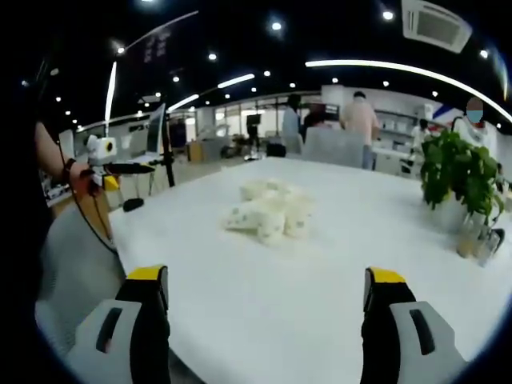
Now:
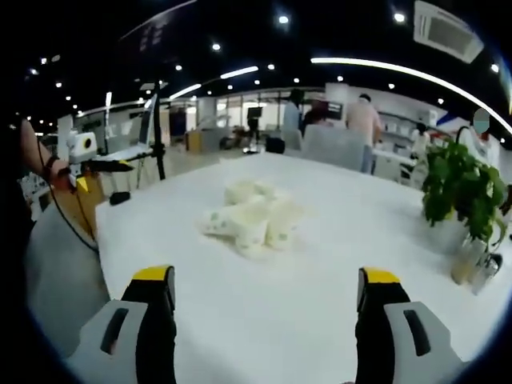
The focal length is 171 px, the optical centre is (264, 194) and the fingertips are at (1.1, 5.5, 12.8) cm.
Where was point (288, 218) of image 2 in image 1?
[303, 208]
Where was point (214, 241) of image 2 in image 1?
[234, 235]
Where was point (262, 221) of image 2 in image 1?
[281, 210]
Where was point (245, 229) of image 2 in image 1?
[267, 217]
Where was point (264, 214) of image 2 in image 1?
[281, 205]
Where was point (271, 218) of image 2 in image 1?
[287, 208]
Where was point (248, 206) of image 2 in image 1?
[264, 199]
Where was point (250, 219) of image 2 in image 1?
[272, 208]
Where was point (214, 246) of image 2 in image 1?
[235, 239]
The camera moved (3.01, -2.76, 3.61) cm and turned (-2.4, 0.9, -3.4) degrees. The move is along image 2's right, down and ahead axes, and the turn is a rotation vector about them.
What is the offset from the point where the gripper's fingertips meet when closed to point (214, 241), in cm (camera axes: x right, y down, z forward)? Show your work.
Same point in image 1: (234, 235)
Lens distortion: too large to triangulate
Depth ≈ 34.6 cm
Right of the camera ≈ -10.8 cm
Down from the camera ≈ 10.0 cm
From the fingertips = (right, down, depth) - fingertips = (-10.8, 10.0, 34.6) - (1.1, 5.5, 12.8) = (-11.9, 4.5, 21.8) cm
Would the fingertips close on that exact spot? no
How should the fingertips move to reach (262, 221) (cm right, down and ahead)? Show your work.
Same point in image 1: (281, 210)
Lens distortion: small
Corrected for the turn = (281, 210) rotated by (2.4, -0.9, 3.4) degrees = (277, 204)
Parallax in y = 204 - 221 = -17 px
Pixels from centre = 204 - 194 = 10 px
Depth = (focal length × move down - pixels from centre × move ahead) / parallax = (171 × (-2.76) - 10 × 3.61) / (-17) = (-471.96 - 36.1) / (-17) = -508.06 / (-17) = 29.9 cm
Right of the camera = (x - centre x) × depth / focal length = (262 - 264) × 29.9 / 171 = -0.3 cm
Down from the camera = (y - centre y) × depth / focal length = (221 - 194) × 29.9 / 171 = 4.7 cm
From the fingertips = (right, down, depth) - fingertips = (-0.3, 4.7, 29.9) - (1.1, 5.5, 12.8) = (-1.4, -0.8, 17.1) cm
Would the fingertips close on that exact spot? no
